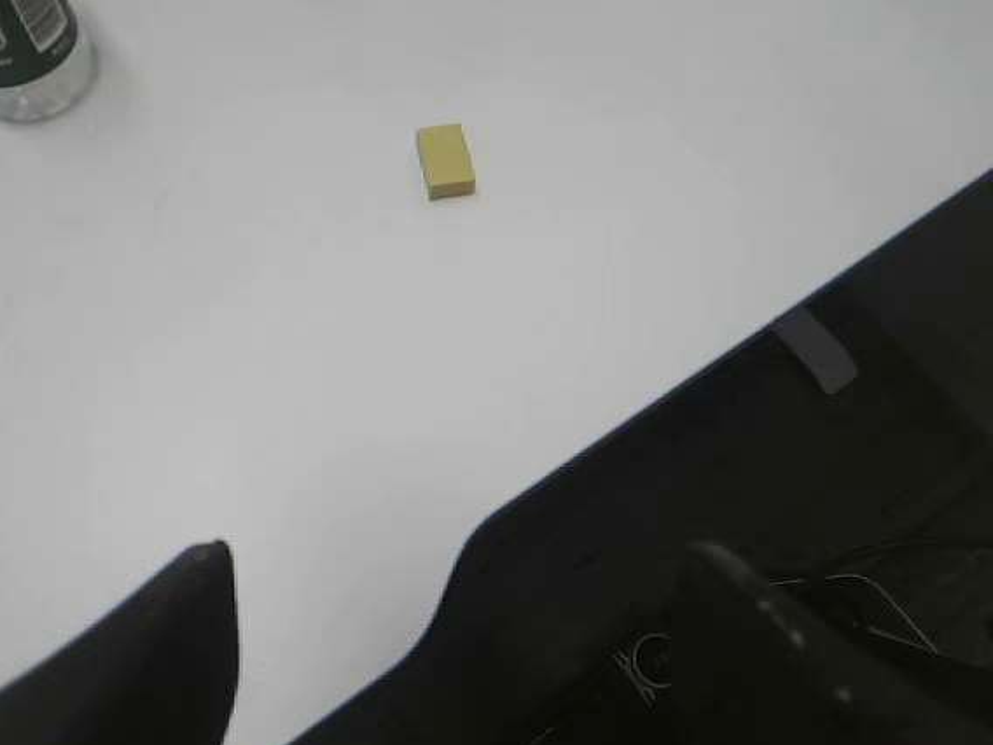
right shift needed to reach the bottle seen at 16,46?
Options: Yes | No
No
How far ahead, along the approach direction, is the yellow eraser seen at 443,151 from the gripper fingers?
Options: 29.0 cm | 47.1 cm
29.0 cm
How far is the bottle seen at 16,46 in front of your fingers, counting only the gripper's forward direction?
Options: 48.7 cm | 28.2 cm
28.2 cm
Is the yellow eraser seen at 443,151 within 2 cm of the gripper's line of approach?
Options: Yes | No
No
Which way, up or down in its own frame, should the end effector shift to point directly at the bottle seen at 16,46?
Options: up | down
up
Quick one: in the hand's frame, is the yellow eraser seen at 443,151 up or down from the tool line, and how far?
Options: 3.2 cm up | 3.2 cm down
3.2 cm up
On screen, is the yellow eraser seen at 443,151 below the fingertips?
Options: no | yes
no
